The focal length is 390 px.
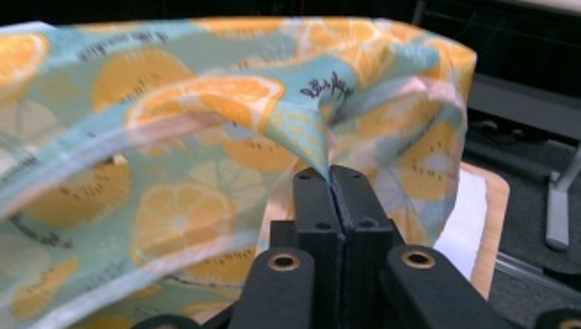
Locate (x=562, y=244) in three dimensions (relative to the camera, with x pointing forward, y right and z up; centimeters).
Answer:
(129.7, 92.9, -27.3)

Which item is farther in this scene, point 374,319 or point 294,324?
point 374,319

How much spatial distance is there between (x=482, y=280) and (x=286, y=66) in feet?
0.84

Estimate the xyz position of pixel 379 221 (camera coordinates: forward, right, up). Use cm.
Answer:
(8.0, 1.9, -1.2)

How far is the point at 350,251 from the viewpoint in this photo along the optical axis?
0.254ft

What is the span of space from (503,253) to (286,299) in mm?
1428

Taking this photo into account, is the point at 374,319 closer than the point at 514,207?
Yes

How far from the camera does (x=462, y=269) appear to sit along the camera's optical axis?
0.30 m

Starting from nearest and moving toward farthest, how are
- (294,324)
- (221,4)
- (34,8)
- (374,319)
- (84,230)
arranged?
(294,324) < (374,319) < (84,230) < (34,8) < (221,4)

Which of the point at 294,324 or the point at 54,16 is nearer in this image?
the point at 294,324

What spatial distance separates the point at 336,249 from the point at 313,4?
2086 mm

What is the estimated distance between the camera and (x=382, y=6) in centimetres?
189.7

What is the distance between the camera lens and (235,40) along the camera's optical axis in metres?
0.14

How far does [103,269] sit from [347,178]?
0.09 m

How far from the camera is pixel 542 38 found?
167.8 cm

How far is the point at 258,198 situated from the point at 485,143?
1998 mm

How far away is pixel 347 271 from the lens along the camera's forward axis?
0.08m

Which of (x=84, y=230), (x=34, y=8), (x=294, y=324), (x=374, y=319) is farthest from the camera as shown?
(x=34, y=8)

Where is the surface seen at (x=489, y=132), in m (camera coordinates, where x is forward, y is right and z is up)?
(1.987, 1.031, 0.166)

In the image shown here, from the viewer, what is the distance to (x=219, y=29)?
0.14m

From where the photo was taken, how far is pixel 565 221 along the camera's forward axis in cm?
139.6

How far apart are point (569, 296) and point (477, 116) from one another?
3.457 ft

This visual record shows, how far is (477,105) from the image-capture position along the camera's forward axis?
1642mm
